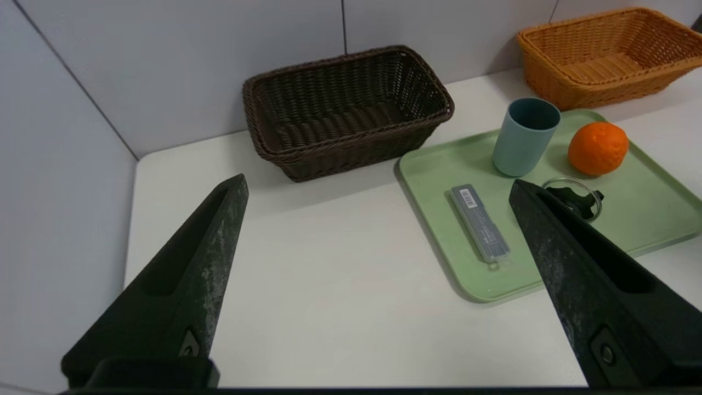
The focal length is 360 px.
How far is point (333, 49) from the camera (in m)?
0.587
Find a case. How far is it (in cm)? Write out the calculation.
Position in the image: (480, 223)
Edge pixels: (461, 185), (497, 259)
Span in the image = √((497 - 461)² + (259 - 185)²) = 82 px
Physical span ≈ 12.0 cm
Depth = focal length · physical span / span in the image = 360 · 12.0 / 82 = 52.7 cm
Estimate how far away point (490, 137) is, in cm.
60.4
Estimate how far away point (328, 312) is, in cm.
44.2
